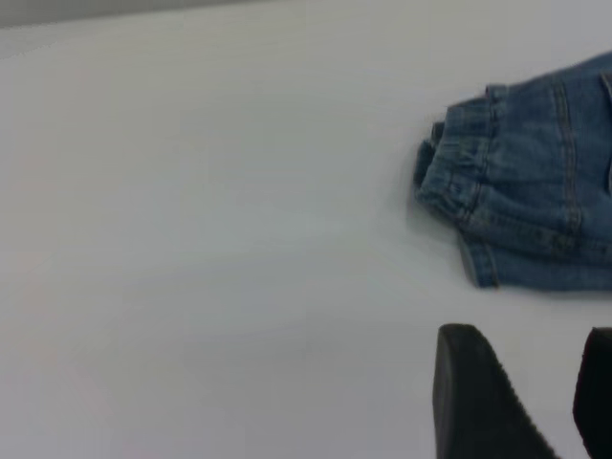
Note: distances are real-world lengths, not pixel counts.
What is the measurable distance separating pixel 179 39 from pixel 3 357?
1.238ft

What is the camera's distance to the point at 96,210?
1.735 feet

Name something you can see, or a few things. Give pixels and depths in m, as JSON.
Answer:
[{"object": "waistband", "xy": [459, 177], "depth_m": 0.483}, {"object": "pants", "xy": [535, 211], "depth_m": 0.461}]

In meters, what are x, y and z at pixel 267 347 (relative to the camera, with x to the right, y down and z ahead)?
(-0.035, 0.086, 0.454)

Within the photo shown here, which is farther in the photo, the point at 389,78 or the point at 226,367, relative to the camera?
the point at 389,78

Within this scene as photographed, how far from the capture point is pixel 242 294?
480mm

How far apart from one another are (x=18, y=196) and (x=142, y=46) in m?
0.22

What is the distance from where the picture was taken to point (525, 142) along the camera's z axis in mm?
487

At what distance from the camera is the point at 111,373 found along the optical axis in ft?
1.47

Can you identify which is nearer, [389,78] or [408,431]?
[408,431]

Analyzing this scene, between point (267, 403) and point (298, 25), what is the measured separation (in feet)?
1.39

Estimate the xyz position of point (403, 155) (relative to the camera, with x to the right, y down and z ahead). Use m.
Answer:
(0.086, -0.077, 0.554)

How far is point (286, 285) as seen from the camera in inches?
19.04

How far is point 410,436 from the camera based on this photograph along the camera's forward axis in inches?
16.36

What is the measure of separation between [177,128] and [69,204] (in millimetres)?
125

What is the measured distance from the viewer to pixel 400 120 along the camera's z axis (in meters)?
0.58

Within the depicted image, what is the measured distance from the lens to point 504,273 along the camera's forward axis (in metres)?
0.47
